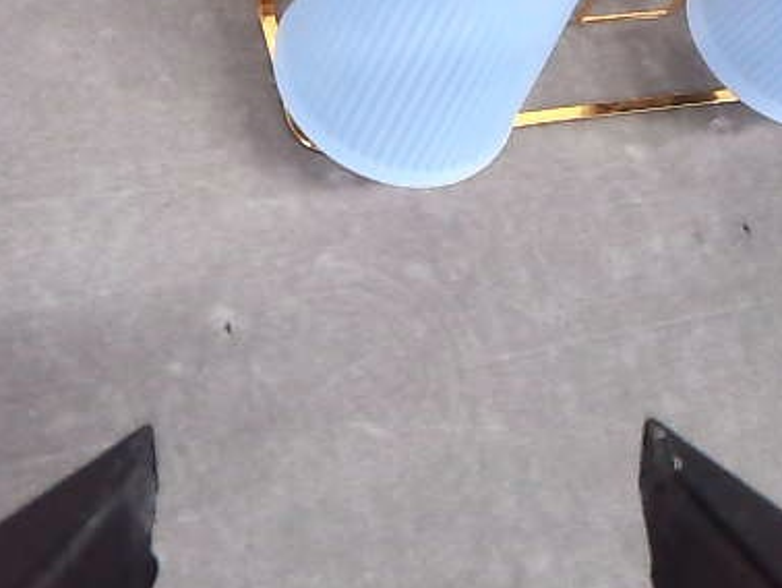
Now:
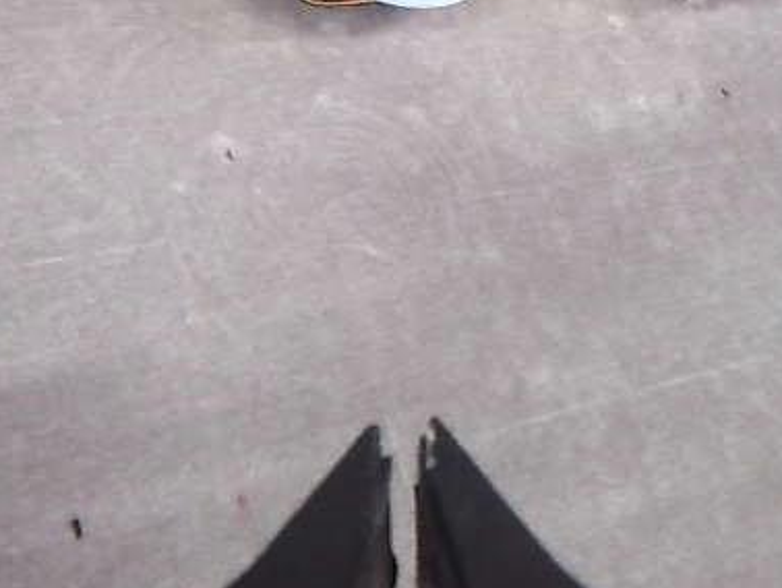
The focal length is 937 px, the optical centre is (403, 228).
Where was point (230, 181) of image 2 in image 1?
[229, 358]
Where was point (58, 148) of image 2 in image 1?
[54, 331]
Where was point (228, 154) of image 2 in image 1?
[227, 327]
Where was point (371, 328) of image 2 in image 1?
[367, 516]
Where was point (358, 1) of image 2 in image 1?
hidden
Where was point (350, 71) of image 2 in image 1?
[356, 226]
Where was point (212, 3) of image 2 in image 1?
[216, 157]
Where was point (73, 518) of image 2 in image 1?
out of view
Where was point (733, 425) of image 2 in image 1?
out of view
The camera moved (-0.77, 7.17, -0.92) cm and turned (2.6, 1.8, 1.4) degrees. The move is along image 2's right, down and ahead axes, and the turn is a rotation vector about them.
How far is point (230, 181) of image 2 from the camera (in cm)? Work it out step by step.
In image 1: (229, 358)
Lens distortion: small
With the camera's turn undone = (229, 358) rotated by (-2.6, -1.8, -1.4) degrees = (201, 407)
Disparity in y = 407 - 181 = 226 px
Pixels from centre = 407 - 228 = 179 px
Depth = (focal length * move down - pixels from centre * move ahead) / disparity = (937 * 7.17 - 179 * (-0.92)) / 226 = (6718.29 - (-164.68)) / 226 = 6882.97 / 226 = 30.5 cm
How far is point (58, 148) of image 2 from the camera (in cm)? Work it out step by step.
In image 1: (54, 331)
Lens distortion: small
With the camera's turn undone = (54, 331) rotated by (-2.6, -1.8, -1.4) degrees = (21, 385)
Disparity in y = 385 - 148 = 237 px
Pixels from centre = 385 - 228 = 157 px
Depth = (focal length * move down - pixels from centre * move ahead) / disparity = (937 * 7.17 - 157 * (-0.92)) / 237 = (6718.29 - (-144.44)) / 237 = 6862.73 / 237 = 29.0 cm
